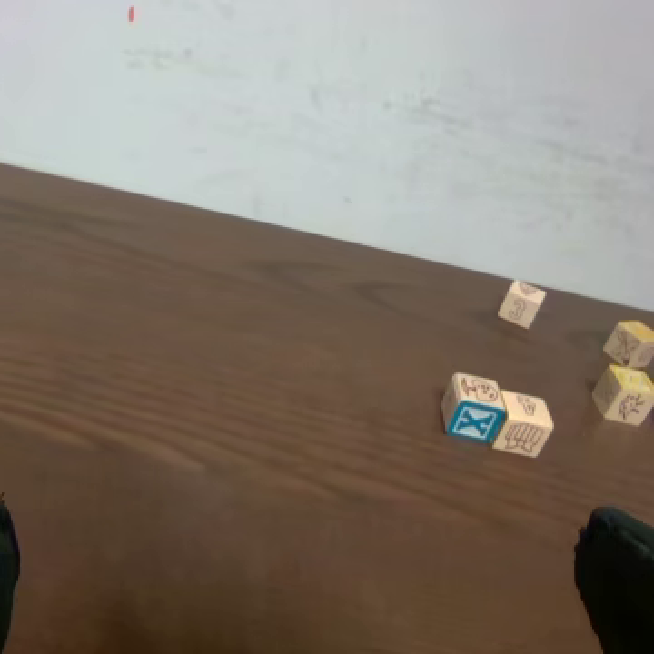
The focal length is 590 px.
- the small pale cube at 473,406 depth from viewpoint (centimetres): 37.3
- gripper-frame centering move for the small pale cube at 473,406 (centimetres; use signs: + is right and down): (11.0, 13.6)
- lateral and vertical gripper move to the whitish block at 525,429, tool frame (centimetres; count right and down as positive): (14.3, 14.9)
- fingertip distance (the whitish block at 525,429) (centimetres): 31.4
